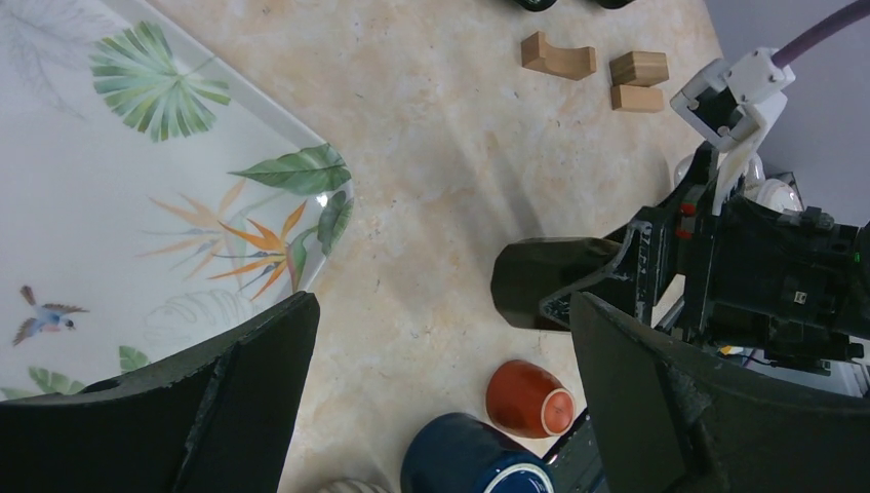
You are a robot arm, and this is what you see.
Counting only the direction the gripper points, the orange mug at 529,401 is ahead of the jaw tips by 0.05 m.
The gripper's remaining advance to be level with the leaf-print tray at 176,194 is 0.12 m.
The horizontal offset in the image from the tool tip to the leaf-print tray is 0.16 m to the left.
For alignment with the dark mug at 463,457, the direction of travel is right.
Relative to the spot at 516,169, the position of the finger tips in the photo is lower.
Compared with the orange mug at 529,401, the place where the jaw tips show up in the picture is higher.
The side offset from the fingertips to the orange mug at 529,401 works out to 0.07 m to the right.
